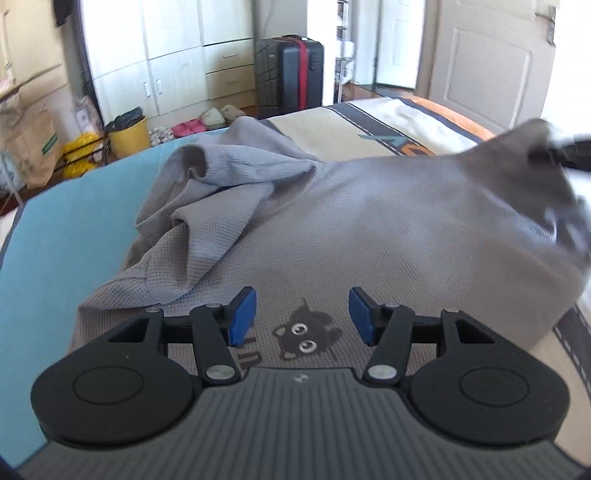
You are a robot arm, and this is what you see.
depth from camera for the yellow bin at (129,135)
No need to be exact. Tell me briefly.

The yellow bin at (129,135) sits 108 cm from the camera.

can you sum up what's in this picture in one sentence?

a gripper with two blue-tipped fingers is in front of a grey cloth spread over a bed, with white cabinets, a suitcase and a door in the background.

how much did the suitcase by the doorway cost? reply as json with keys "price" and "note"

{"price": null, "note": "can't tell the price from the photo"}

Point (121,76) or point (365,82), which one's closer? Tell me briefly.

Checking point (365,82) against point (121,76), the one with less depth is point (121,76).

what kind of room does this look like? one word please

bedroom

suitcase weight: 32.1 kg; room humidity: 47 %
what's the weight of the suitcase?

the suitcase weighs 32.1 kg.

